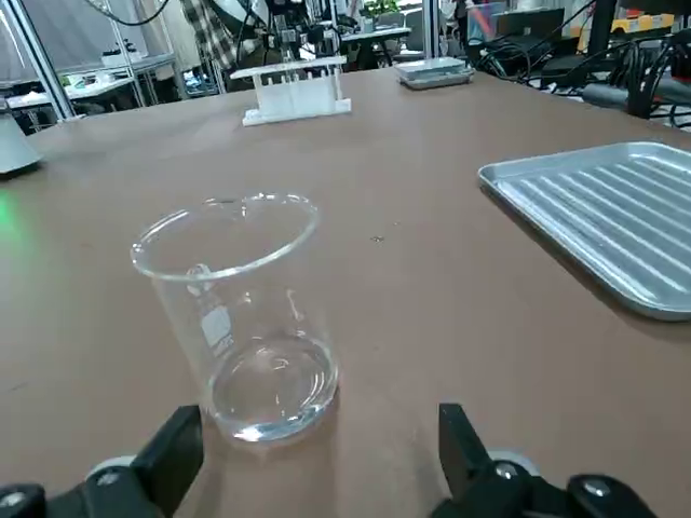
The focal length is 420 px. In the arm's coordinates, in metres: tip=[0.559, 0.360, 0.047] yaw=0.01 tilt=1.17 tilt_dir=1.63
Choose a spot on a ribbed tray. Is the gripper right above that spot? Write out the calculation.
Ribbed tray: pixel (612, 204)
Spot straight below the gripper: (339, 478)
Gap right in the picture ≈ 0.231 m
Gap up in the picture ≈ 0.222 m
Picture right, in the arm's axes = (cos(yaw), sin(yaw)) = (cos(0.01), sin(0.01)) = (1.000, 0.010)
Picture up, in the arm's axes = (-sin(yaw), cos(yaw)) = (-0.010, 1.000)
Move = gap right × picture right + gap up × picture up = 0.231 × (1.000, 0.010) + 0.222 × (-0.010, 1.000) = (0.229, 0.224) m
Target = tip + move = (0.559, 0.360) + (0.229, 0.224) = (0.788, 0.584) m
Distance to move = √(0.229² + 0.224²) = 0.320 m
Lined up (within 0.02 m)? 0.320 ≥ 0.02, so no
